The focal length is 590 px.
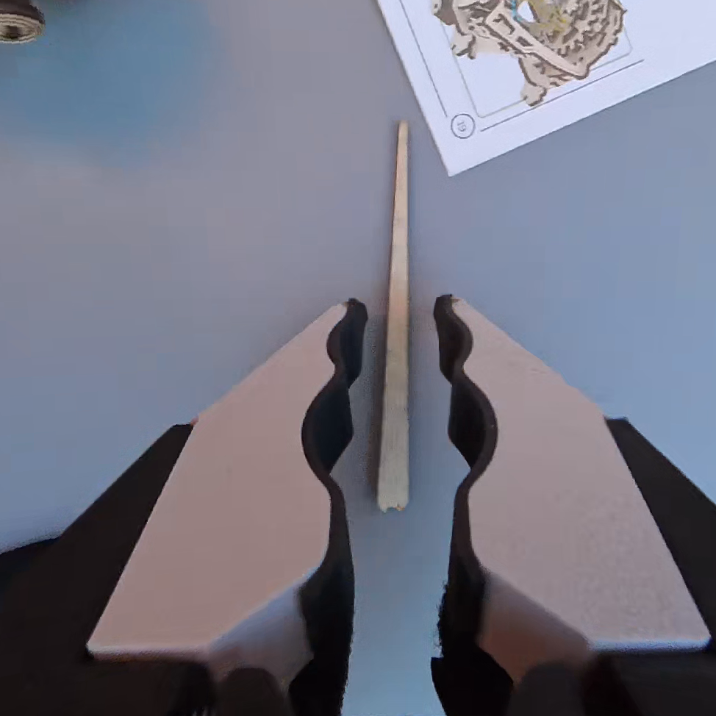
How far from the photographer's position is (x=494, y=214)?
15.8 centimetres

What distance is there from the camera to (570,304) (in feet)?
0.523

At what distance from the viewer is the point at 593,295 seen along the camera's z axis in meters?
0.159

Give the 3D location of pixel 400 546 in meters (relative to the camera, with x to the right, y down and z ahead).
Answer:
(0.014, 0.055, 0.170)

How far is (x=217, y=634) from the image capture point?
0.066 metres

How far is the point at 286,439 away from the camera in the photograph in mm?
93

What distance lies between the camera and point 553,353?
16.1 cm

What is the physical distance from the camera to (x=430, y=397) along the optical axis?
16.5 cm

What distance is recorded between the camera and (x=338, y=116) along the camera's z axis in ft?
0.518

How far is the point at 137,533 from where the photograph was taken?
7.9 cm

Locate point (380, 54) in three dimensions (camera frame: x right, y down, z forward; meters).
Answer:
(0.007, -0.079, 0.155)
